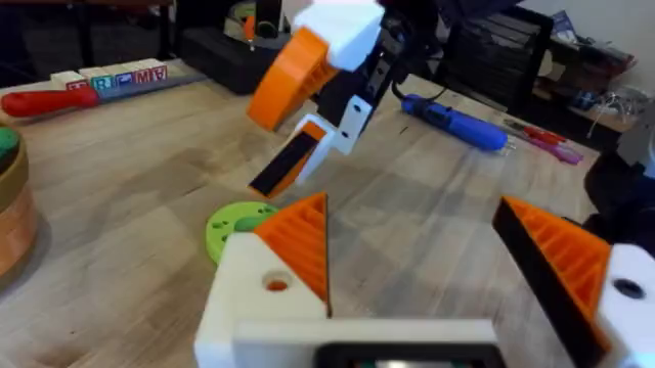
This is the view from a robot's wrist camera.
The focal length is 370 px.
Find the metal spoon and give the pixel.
Metal spoon not visible.
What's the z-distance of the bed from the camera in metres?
Not in view.
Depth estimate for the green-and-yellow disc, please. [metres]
~0.37 m.
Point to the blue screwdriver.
(x=455, y=118)
